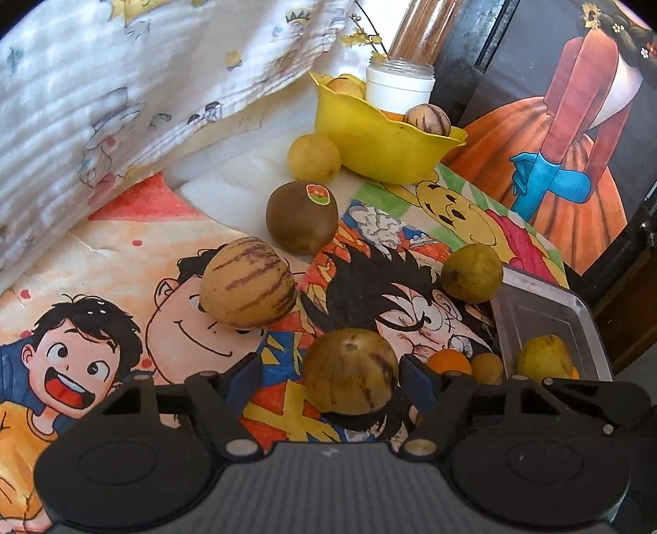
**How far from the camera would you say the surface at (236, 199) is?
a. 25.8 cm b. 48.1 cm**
a

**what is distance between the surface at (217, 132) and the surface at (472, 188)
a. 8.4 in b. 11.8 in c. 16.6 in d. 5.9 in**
c

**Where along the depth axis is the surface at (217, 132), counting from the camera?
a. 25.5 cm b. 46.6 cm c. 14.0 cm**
a

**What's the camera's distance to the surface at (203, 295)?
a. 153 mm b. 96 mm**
a

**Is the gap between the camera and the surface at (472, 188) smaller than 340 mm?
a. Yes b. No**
b

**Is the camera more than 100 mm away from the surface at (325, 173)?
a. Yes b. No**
a

